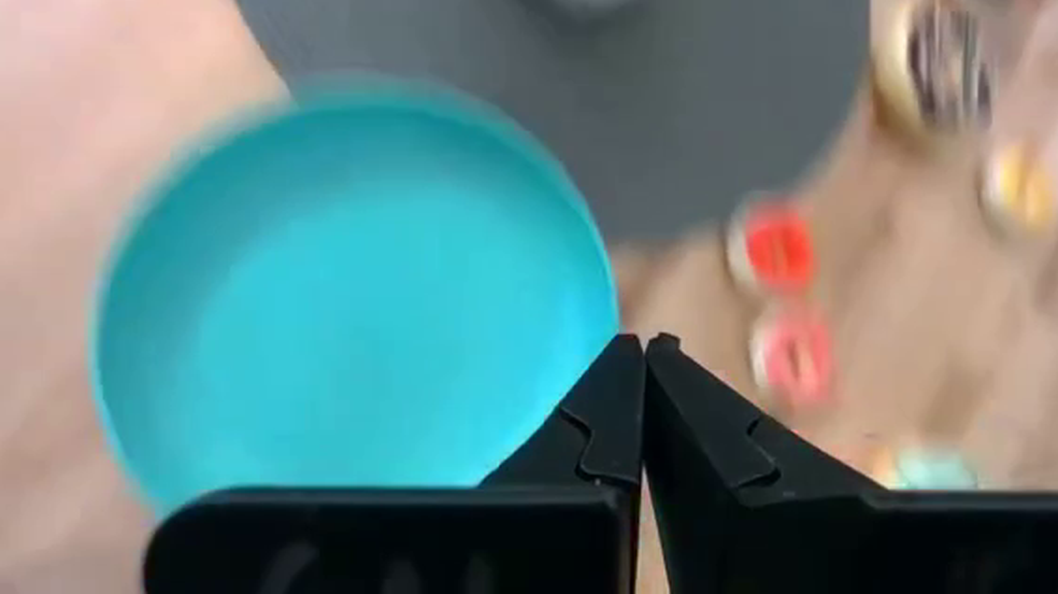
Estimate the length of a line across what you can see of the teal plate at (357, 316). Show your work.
Physical size ~ 19.2 cm
Opposite edges: (98, 314), (611, 271)
Size in pixels = sqrt((611 - 98)**2 + (314 - 271)**2) = 515 px
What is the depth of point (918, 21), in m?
0.396
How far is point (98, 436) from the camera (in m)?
0.228
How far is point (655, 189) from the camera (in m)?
0.320
